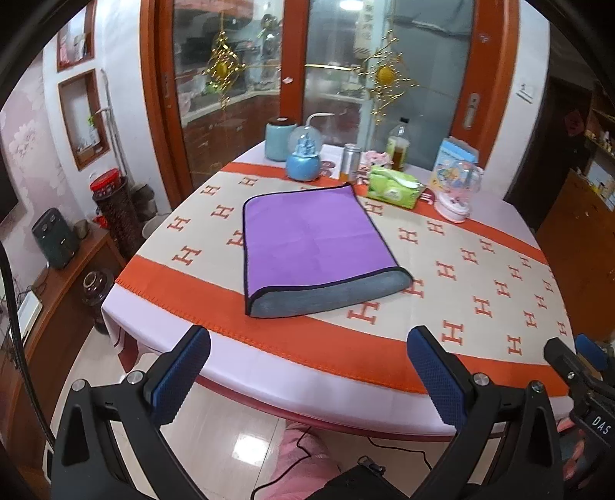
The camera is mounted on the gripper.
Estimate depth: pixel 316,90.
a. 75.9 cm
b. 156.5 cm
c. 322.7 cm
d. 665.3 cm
a
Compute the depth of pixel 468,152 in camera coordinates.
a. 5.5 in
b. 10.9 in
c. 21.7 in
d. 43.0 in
c
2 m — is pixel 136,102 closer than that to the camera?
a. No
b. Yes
b
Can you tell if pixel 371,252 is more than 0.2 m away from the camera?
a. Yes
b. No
a
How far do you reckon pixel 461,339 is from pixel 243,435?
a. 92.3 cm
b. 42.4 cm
a
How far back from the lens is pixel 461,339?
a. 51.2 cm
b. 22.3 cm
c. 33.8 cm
c
